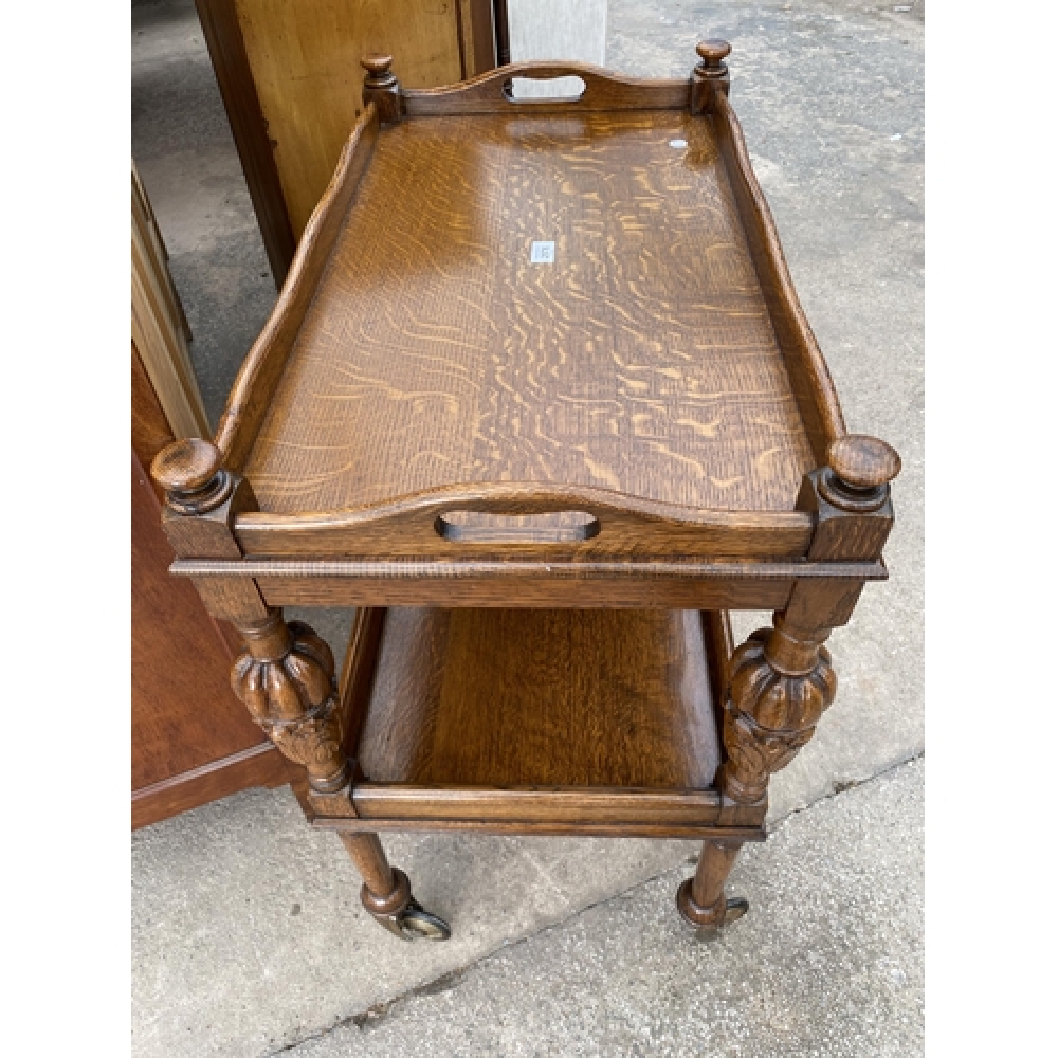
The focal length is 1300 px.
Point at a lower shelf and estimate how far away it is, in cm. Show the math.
Position in the image: (538, 722)
Opposite edges: (352, 722), (716, 722)
Span in the image = 716 - 352 = 364 px
Actual span ≈ 36.1 cm
Distance from the camera = focal length * actual span / span in the image = 1300 * 36.1 / 364 = 128.9 cm
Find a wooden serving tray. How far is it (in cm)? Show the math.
Position in the image: (534, 339)
Opposite edges: (233, 390), (792, 297)
Span in the image = sqrt((792 - 233)^2 + (390 - 297)^2) = 567 px
Actual span ≈ 52.1 cm
Distance from the camera = focal length * actual span / span in the image = 1300 * 52.1 / 567 = 119.5 cm
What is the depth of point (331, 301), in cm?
126.1
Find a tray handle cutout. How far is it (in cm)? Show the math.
Position in the image: (517, 527)
Opposite edges: (434, 527), (599, 527)
Span in the image = 599 - 434 = 165 px
Actual span ≈ 12.6 cm
Distance from the camera = focal length * actual span / span in the image = 1300 * 12.6 / 165 = 99.3 cm
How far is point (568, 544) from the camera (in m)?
0.97
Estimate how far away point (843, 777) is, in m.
1.57
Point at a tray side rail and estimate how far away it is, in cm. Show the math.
Position in the image: (777, 286)
Opposite edges: (714, 92), (824, 464)
Span in the image = sqrt((824 - 714)^2 + (464 - 92)^2) = 388 px
Actual span ≈ 35.0 cm
Distance from the camera = focal length * actual span / span in the image = 1300 * 35.0 / 388 = 117.3 cm
